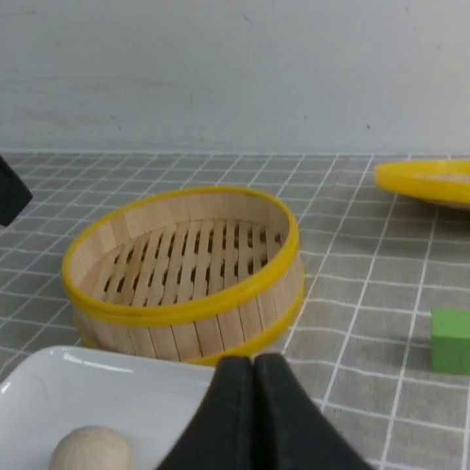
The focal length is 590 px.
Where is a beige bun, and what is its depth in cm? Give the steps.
Position in the image: (89, 448)
Opposite edges: (56, 447), (130, 447)
Size in the image = 130 - 56 = 74 px
Real size: about 4.6 cm
Depth = focal length * real size / size in the image = 590 * 4.6 / 74 = 36.7 cm
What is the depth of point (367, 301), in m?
0.532
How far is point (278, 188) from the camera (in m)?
0.759
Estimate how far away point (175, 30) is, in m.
0.829
